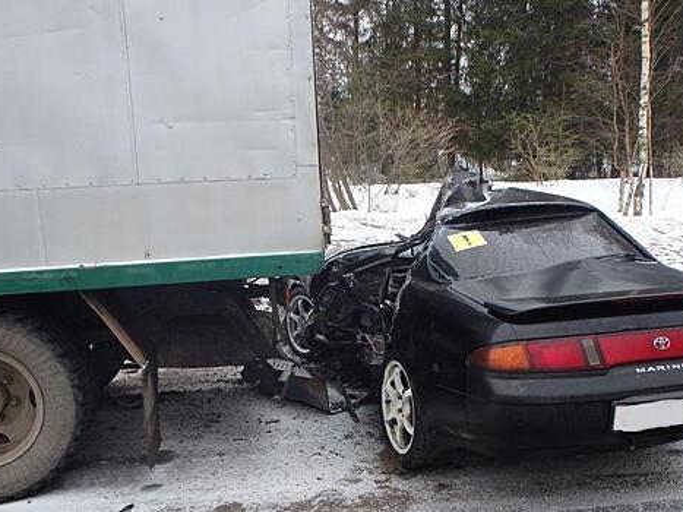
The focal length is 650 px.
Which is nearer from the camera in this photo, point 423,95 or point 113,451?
point 113,451

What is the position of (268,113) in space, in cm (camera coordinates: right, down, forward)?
(-37, -72, 327)

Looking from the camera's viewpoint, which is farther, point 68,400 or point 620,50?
point 620,50

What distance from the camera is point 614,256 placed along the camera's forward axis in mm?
3806

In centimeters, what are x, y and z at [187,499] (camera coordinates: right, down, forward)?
(-81, 128, 345)

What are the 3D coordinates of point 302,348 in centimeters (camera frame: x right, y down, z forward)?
(-35, 84, 585)

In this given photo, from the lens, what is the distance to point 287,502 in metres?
3.36

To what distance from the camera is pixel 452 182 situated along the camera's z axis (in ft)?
16.4

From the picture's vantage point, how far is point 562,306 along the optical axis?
2900mm

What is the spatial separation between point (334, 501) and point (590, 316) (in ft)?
5.21

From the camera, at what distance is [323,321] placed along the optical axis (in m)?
5.44

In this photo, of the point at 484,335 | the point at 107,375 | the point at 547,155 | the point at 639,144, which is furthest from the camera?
the point at 547,155

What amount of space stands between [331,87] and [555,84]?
12391mm

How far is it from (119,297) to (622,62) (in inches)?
691

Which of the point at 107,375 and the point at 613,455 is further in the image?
the point at 107,375

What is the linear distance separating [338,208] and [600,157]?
46.4ft

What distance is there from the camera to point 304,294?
240 inches

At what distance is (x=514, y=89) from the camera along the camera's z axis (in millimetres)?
26332

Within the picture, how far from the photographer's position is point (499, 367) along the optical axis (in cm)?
287

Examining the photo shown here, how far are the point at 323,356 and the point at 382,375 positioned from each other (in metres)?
1.54

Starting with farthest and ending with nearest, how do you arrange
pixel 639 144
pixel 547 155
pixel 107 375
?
1. pixel 547 155
2. pixel 639 144
3. pixel 107 375

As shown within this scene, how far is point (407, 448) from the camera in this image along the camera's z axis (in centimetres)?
357

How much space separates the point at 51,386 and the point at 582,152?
22892 millimetres
